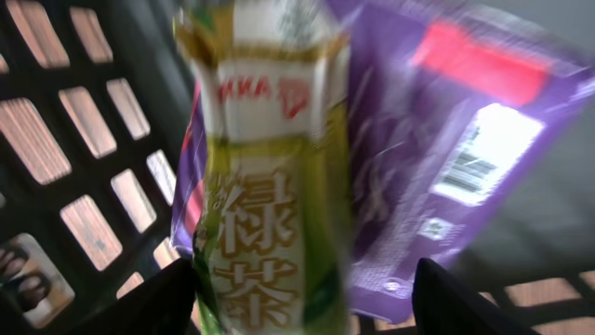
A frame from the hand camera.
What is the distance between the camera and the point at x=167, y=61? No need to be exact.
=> 14 cm
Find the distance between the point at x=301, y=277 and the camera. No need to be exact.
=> 8 cm
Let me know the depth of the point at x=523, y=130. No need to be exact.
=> 9 cm
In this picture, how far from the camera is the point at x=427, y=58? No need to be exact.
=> 9 cm
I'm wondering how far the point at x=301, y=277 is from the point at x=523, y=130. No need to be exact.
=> 8 cm
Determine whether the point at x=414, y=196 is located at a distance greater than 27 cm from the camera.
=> no
